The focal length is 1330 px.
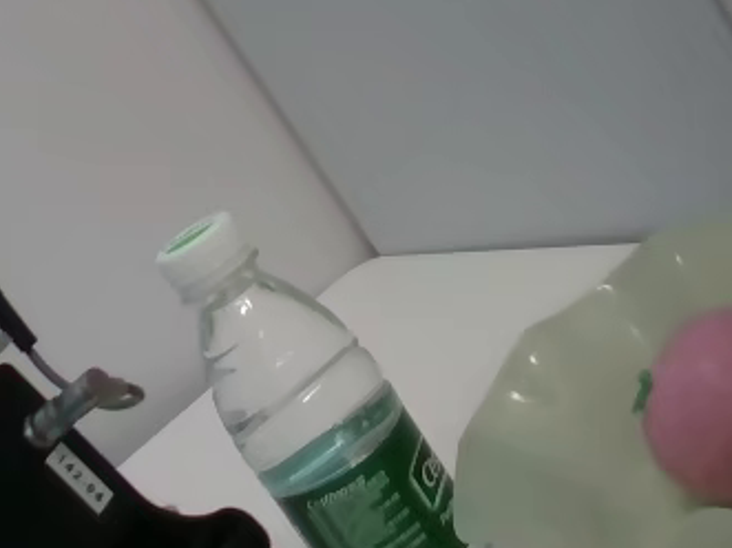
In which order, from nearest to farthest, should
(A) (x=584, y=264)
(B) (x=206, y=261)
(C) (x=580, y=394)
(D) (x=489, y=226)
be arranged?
(B) (x=206, y=261)
(C) (x=580, y=394)
(A) (x=584, y=264)
(D) (x=489, y=226)

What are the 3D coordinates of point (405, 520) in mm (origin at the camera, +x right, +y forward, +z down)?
(14, 483, 87)

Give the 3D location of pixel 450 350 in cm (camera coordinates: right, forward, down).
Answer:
(4.6, 74.4, 4.2)

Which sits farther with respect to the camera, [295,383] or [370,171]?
[370,171]

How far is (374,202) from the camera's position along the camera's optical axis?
0.921 meters

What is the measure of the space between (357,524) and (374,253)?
503 millimetres

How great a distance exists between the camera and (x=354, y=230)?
3.167ft

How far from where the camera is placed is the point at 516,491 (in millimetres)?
488

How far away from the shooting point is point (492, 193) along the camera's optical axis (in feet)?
2.640

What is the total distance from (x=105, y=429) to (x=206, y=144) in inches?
8.15

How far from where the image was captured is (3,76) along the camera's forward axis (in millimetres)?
858

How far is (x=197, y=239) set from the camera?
0.464 m

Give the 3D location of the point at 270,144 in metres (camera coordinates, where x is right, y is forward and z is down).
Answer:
(-0.067, 0.937, -0.091)

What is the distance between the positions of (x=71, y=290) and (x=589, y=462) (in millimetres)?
469

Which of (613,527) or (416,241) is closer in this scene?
(613,527)

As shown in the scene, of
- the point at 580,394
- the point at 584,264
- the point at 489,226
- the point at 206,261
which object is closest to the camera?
the point at 206,261

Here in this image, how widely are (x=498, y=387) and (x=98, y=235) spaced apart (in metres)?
0.435

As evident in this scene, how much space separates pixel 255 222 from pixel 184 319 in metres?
0.084

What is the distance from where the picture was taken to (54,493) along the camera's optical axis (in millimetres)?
363

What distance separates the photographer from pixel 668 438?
0.469 metres

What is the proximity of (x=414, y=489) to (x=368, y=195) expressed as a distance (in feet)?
1.485

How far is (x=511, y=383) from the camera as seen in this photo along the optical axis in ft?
1.750

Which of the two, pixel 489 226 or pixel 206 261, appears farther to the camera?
pixel 489 226
